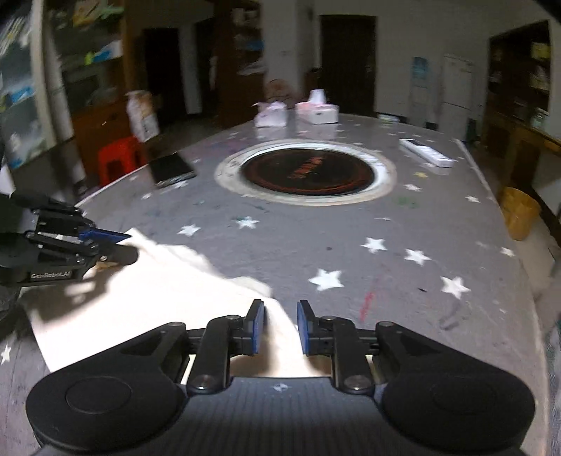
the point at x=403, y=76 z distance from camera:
339.5 centimeters.
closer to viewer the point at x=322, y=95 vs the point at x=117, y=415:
The point at x=117, y=415.
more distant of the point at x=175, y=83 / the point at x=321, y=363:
The point at x=175, y=83.
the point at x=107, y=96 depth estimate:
163.8 centimeters.
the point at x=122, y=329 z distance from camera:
15.4 centimeters.
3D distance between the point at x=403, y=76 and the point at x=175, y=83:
408.7 centimeters.
